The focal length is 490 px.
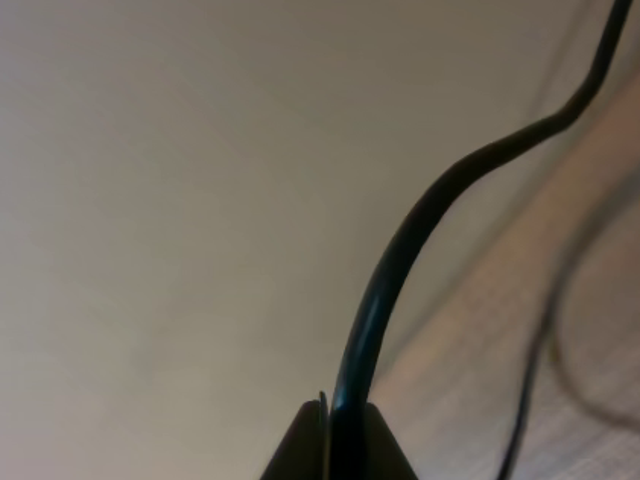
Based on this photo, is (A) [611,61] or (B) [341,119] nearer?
(B) [341,119]

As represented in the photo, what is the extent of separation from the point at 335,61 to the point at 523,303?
170mm

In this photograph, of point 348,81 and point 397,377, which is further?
point 397,377

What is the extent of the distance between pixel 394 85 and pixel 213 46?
78mm

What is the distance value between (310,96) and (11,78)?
0.347 feet

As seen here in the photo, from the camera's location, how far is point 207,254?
239 mm

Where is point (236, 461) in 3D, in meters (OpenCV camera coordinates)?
(-0.061, 0.163, 0.364)

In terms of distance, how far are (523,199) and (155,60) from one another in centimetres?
21.2

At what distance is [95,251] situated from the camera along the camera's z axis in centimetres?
21.8

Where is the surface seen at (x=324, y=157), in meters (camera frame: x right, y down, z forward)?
(0.002, -0.038, 0.226)

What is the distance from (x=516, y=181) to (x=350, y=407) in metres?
0.235

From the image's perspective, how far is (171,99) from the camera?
0.188m

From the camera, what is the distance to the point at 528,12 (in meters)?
0.212

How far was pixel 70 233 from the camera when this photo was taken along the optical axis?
20.9 centimetres

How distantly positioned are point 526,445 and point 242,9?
24.5cm

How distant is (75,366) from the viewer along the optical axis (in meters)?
0.255

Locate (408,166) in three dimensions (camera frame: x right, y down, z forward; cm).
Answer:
(4.4, -3.7, 24.5)

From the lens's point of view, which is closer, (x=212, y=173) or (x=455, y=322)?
(x=212, y=173)

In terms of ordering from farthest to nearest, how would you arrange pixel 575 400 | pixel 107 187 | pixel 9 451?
pixel 9 451 → pixel 575 400 → pixel 107 187

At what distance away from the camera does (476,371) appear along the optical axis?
28.7 centimetres

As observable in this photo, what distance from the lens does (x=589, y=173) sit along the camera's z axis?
0.260m

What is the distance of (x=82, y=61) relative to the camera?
0.171m

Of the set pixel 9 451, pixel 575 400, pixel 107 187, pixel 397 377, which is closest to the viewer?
pixel 107 187
